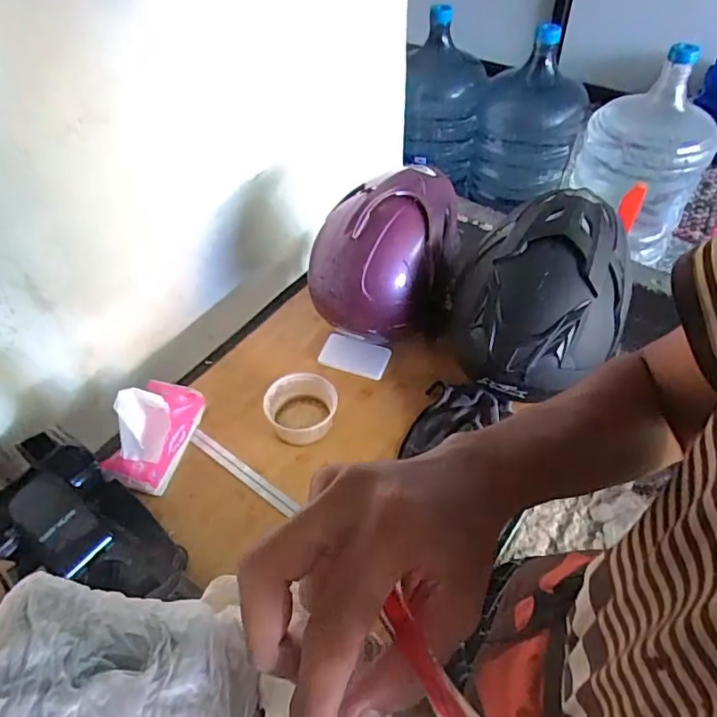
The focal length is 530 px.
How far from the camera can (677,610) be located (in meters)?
0.270

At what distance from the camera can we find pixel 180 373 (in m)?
1.042

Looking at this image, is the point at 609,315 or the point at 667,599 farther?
the point at 609,315

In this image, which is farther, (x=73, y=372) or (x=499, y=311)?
(x=73, y=372)

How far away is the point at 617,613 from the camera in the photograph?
0.329 metres

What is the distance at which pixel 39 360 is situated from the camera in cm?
81.5

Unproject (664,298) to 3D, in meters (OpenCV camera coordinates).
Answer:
(0.663, -0.131, 1.142)

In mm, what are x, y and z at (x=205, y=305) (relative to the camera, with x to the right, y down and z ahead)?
(-313, -109, 1077)

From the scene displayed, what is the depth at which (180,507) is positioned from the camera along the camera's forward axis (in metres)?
0.791

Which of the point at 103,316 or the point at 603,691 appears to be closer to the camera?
the point at 603,691

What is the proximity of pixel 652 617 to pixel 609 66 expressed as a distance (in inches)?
79.63

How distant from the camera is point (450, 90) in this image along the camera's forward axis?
1.337m

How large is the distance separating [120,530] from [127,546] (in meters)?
0.026

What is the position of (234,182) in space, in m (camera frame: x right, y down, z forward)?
(-0.286, -0.405, 1.212)

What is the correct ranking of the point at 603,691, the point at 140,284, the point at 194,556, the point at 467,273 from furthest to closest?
1. the point at 140,284
2. the point at 467,273
3. the point at 194,556
4. the point at 603,691

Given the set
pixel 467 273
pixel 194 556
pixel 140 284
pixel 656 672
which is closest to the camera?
pixel 656 672

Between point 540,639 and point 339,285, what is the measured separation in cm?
56.2

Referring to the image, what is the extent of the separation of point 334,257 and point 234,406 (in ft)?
1.043

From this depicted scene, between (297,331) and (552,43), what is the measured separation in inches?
32.86

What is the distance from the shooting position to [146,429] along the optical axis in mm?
772

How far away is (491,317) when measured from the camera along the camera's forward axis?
70.9 centimetres

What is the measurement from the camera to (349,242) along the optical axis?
81.2 centimetres

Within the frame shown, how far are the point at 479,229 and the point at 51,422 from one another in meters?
0.995
